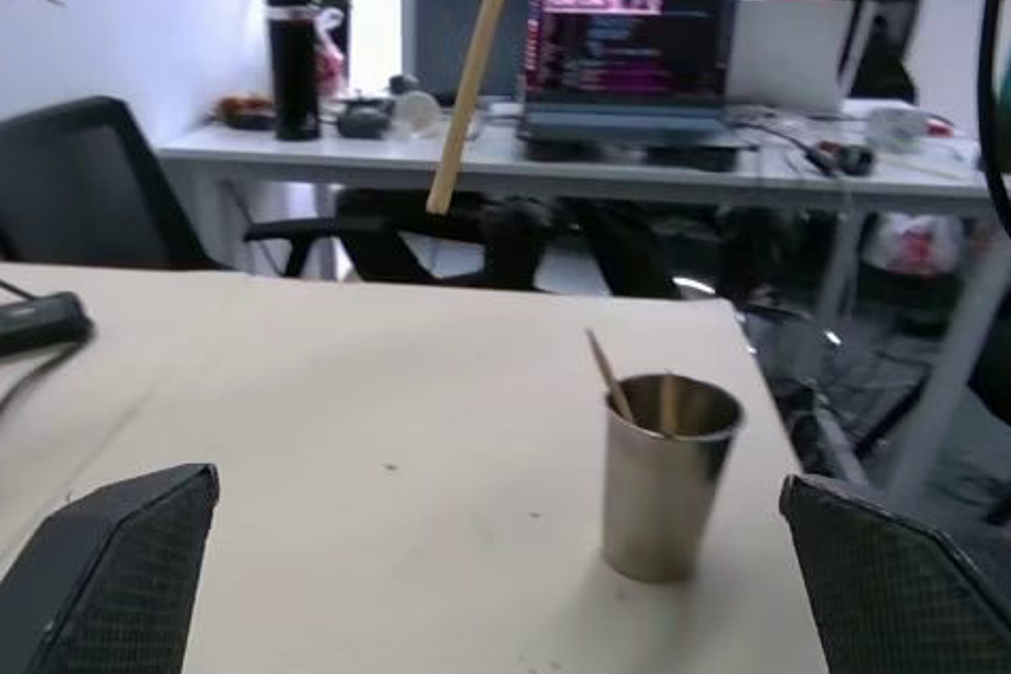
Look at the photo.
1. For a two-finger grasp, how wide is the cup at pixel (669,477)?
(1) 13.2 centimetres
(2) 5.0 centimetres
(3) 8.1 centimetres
2
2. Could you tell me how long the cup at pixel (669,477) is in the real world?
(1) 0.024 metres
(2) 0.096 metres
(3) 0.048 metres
2
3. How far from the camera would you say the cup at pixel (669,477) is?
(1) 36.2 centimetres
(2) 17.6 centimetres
1
